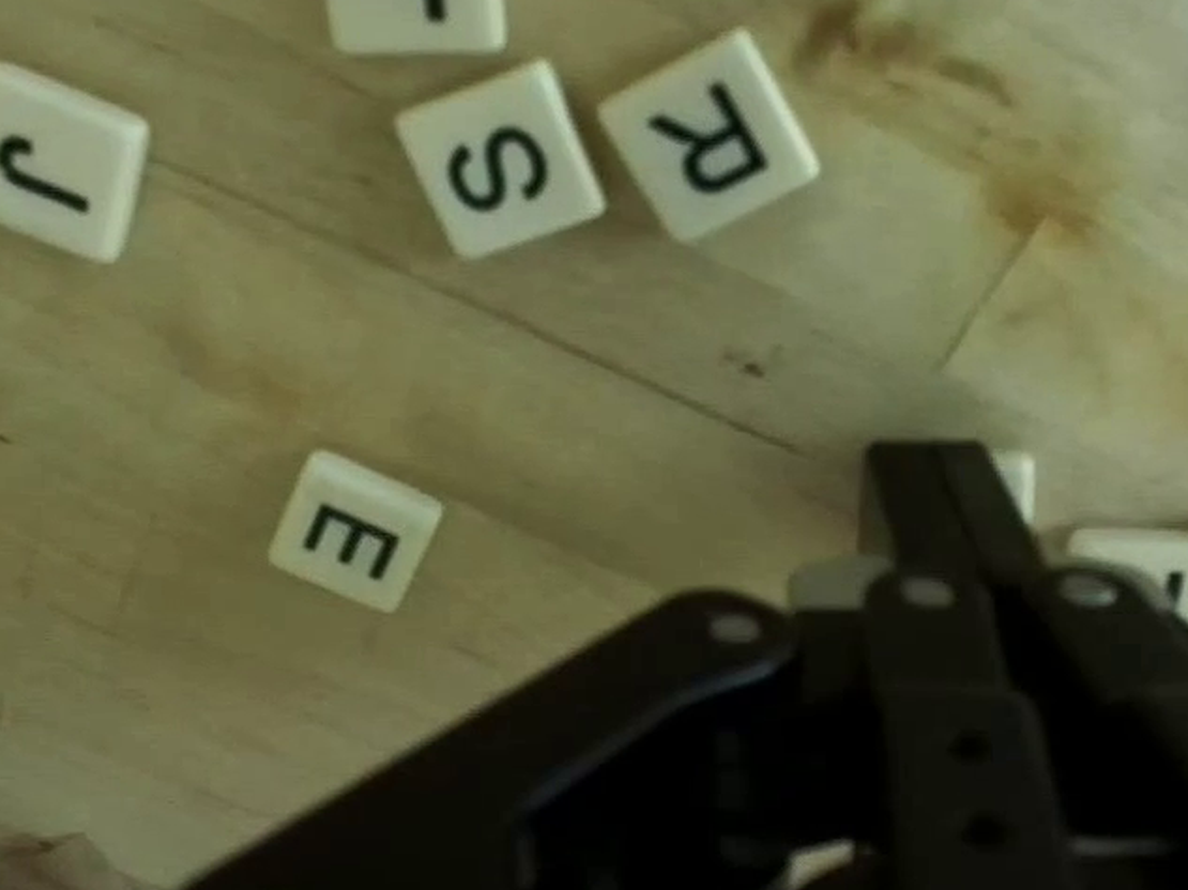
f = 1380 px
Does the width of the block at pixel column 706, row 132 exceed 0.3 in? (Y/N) Y.
